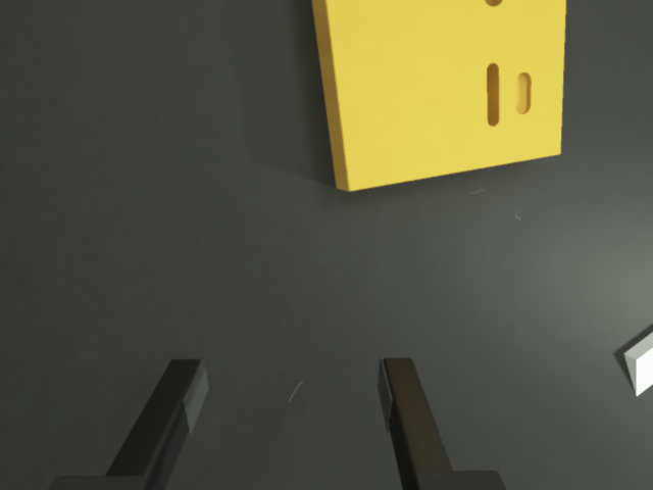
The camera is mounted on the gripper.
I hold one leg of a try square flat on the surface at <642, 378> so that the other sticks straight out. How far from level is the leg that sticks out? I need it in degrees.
79
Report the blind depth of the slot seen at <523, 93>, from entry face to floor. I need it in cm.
0.3
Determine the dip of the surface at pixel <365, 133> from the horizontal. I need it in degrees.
0
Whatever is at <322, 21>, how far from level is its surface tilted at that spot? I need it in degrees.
89
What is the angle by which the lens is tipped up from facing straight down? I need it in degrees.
20
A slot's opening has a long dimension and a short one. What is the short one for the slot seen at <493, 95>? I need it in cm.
0.7
